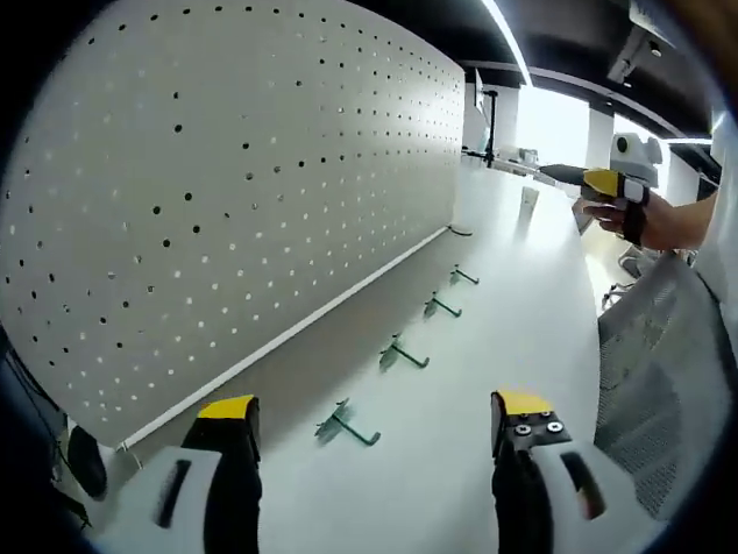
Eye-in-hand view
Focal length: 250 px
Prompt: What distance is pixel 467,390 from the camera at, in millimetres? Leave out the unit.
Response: 206

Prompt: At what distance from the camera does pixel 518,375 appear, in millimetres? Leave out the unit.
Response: 213

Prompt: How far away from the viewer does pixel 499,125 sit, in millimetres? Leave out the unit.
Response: 3996

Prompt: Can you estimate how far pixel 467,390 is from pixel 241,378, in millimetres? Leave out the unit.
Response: 227

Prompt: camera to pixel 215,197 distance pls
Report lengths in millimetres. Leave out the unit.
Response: 150

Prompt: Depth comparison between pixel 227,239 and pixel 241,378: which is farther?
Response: pixel 241,378

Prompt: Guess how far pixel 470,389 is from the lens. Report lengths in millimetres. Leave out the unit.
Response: 206

